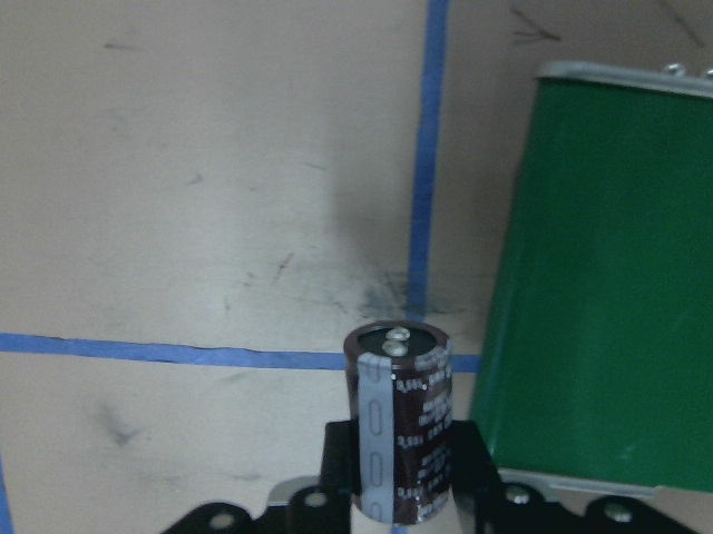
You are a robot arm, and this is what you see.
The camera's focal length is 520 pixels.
Figure out the depth difference between pixel (91, 132) and the closer pixel (556, 364)
=> about 53 mm
How far does the camera sit from pixel (42, 468)?
=> about 303 mm
I need to know: is pixel (315, 25) over 450 mm from the camera? (yes/no)
=> no
Would you say pixel (539, 513) is behind pixel (606, 392), depth-wise, from the camera's view? (yes/no)
=> no
Camera distance of pixel (193, 106)?
=> about 249 mm
Between pixel (315, 25) and pixel (556, 364), what's the distance?
=> about 182 mm
